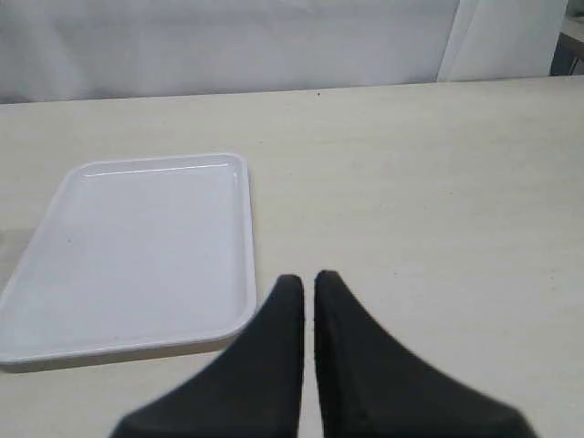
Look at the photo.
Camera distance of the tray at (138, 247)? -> 0.409 metres
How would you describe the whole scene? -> The view looks down on a light wood-toned table with a shallow, empty white tray on the left and bare surface on the right. Two dark gripper fingers come up from the bottom edge, and a plain whitish surface runs along the back.
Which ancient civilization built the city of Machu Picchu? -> The Inca built Machu Picchu in the 15th century.
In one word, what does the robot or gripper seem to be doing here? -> Hovering
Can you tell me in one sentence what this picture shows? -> A pair of dark gripper fingers reaches over a pale wooden tabletop that has an empty white tray on its left side.
